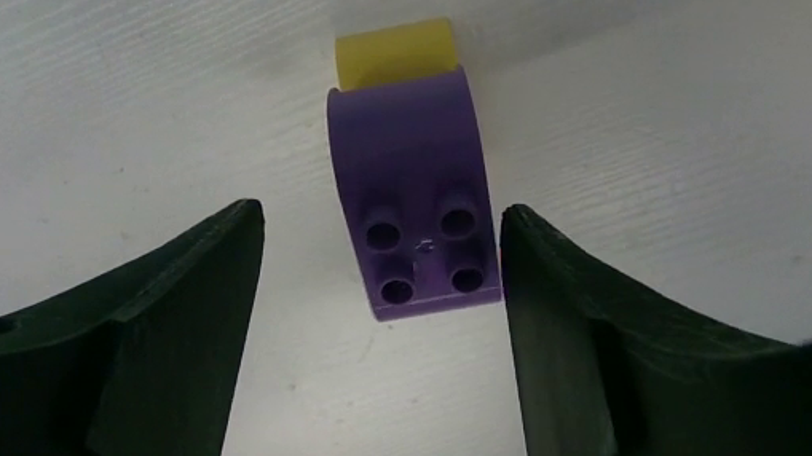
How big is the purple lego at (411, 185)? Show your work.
Physical size ≈ 5.4 cm
Opposite edges: (394, 83), (434, 311)
Size in pixels = √((434 − 394)² + (311 − 83)²) = 231 px
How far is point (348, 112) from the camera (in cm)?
13.7
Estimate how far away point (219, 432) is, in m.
0.116
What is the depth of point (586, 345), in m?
0.077
